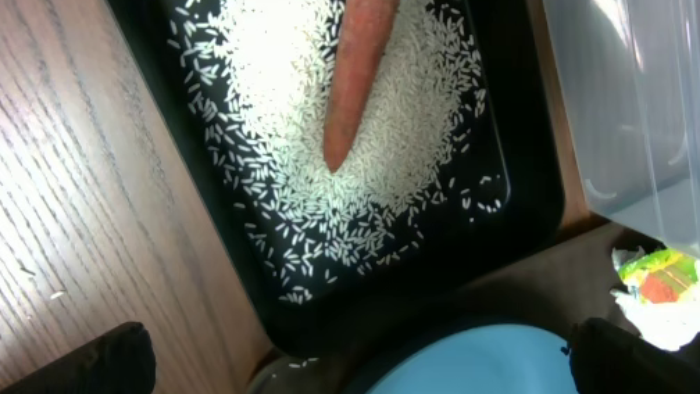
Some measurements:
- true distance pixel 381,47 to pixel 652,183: 173 millimeters.
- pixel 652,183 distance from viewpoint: 252 millimeters.
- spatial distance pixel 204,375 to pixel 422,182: 176 millimeters.
